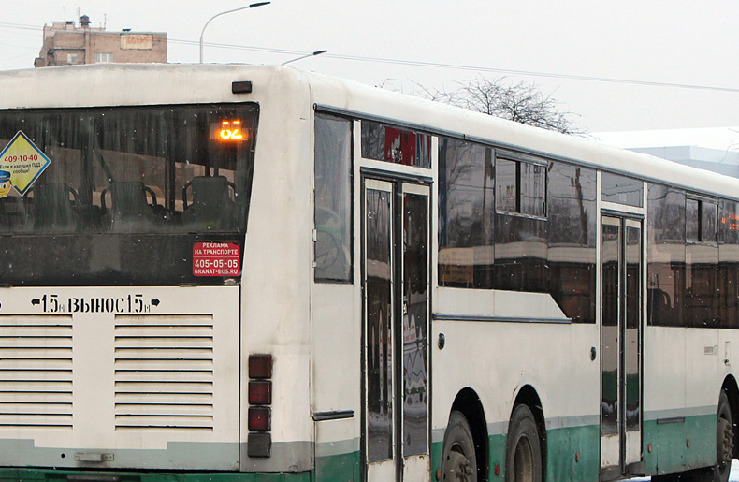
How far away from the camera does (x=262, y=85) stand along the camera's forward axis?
30.4ft

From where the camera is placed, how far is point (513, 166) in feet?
39.7

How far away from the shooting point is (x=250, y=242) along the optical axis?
916cm

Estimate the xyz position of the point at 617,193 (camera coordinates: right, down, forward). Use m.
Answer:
(2.15, -0.41, 14.01)

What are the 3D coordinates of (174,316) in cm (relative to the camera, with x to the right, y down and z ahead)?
(-112, 43, 922)

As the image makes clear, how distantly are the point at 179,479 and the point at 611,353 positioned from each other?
5685 millimetres

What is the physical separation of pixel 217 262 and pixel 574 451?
4887mm

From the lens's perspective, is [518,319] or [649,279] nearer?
[518,319]

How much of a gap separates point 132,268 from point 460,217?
2.77 meters

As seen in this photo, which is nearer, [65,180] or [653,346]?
[65,180]

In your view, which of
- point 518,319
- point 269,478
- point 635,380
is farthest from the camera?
point 635,380

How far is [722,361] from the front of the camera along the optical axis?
1654 cm

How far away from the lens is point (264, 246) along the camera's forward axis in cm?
913

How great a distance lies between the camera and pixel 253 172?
9.22 meters

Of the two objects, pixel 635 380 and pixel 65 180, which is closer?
pixel 65 180

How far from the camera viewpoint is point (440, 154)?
10987 mm

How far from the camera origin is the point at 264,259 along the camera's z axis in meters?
9.12

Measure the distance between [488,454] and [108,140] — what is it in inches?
149

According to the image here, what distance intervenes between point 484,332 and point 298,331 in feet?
8.82

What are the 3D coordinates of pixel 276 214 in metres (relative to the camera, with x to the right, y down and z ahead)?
(-0.53, -0.15, 9.14)

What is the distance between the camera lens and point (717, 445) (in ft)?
53.8

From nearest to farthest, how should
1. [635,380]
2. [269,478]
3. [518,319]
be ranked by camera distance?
1. [269,478]
2. [518,319]
3. [635,380]

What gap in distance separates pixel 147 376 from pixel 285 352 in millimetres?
845
